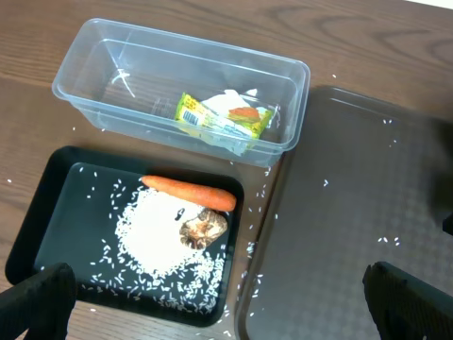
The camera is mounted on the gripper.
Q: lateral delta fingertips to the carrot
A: left 12 millimeters
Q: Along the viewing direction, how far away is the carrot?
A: 411 millimeters
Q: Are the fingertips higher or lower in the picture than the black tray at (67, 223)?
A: lower
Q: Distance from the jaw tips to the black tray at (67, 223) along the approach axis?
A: 275 millimeters
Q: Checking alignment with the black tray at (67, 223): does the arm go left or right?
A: left
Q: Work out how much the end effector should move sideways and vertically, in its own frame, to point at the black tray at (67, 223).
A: left 214 millimeters; down 179 millimeters
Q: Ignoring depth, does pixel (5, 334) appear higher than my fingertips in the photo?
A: no
